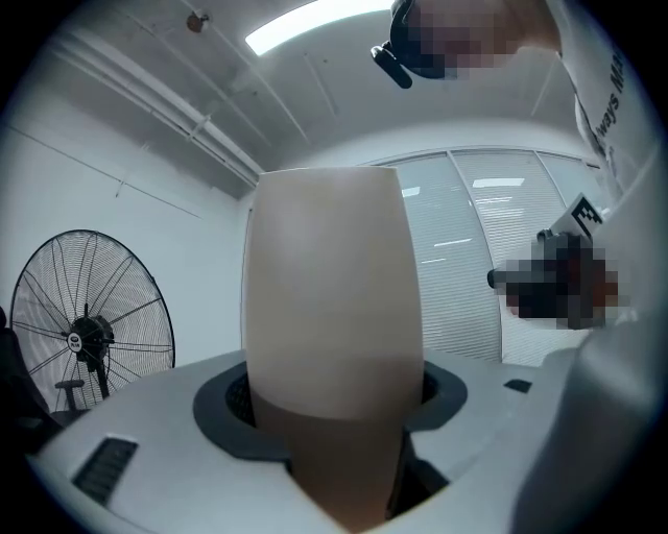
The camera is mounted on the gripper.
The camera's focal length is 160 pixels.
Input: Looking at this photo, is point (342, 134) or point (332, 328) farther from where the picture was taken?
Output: Point (342, 134).
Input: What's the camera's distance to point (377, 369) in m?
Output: 0.065 m.
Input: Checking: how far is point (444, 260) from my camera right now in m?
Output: 0.985 m.
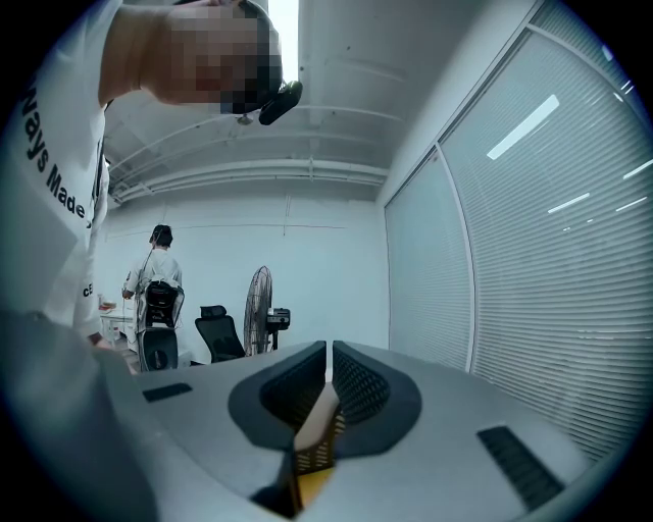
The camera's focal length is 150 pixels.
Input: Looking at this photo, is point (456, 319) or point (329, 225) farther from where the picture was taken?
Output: Point (329, 225).
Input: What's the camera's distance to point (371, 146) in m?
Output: 2.234 m.
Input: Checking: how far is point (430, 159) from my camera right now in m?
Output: 1.083 m.
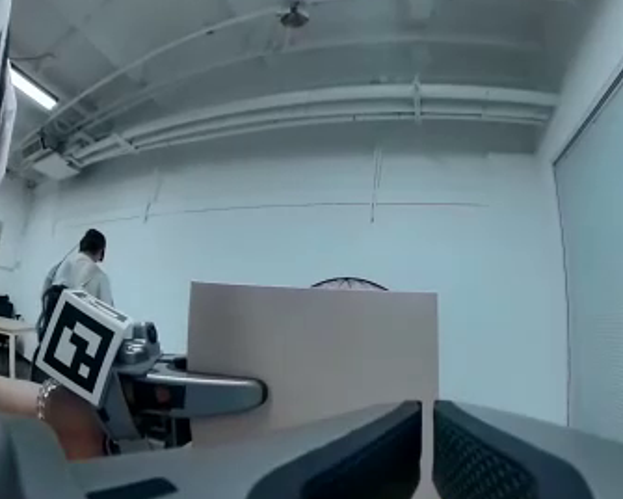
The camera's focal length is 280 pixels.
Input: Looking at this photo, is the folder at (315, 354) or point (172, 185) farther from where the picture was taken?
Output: Point (172, 185).
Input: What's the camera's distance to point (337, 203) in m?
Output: 2.400 m.
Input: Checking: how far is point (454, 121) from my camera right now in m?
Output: 2.217 m.
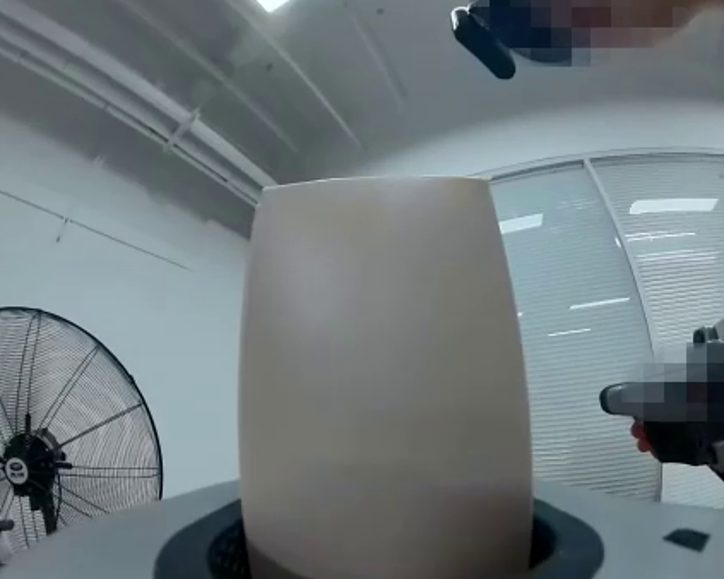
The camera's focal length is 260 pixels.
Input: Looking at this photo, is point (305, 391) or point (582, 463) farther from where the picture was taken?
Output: Point (582, 463).
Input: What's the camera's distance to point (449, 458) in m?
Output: 0.056 m.
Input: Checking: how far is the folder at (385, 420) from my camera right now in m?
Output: 0.060 m.
